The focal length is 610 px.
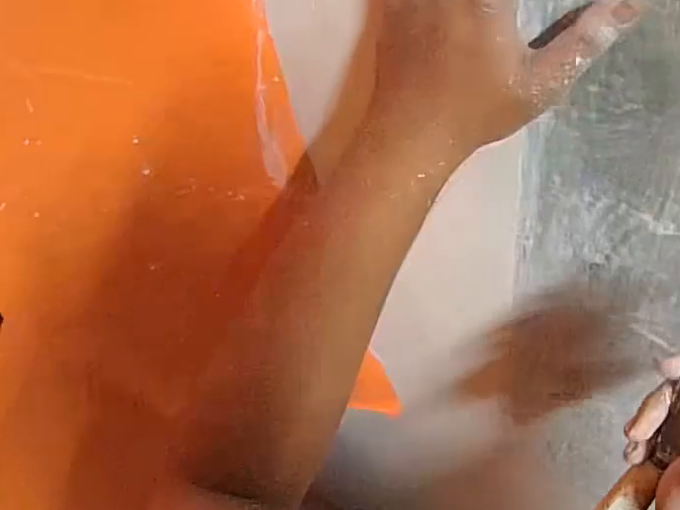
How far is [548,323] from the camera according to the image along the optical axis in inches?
17.66

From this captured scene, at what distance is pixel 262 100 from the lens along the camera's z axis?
17.66 inches

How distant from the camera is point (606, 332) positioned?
41.2cm

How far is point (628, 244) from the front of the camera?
0.338 meters

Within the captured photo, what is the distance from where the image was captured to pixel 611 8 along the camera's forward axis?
0.778 ft

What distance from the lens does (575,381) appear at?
47.8cm

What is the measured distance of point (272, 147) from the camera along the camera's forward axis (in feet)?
1.572

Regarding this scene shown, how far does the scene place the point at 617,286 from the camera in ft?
1.216
